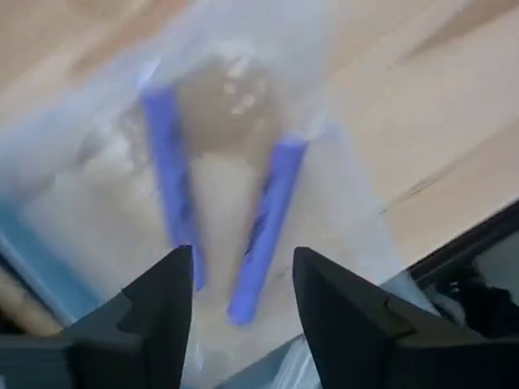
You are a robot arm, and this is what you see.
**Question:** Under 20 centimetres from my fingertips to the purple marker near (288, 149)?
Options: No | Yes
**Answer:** Yes

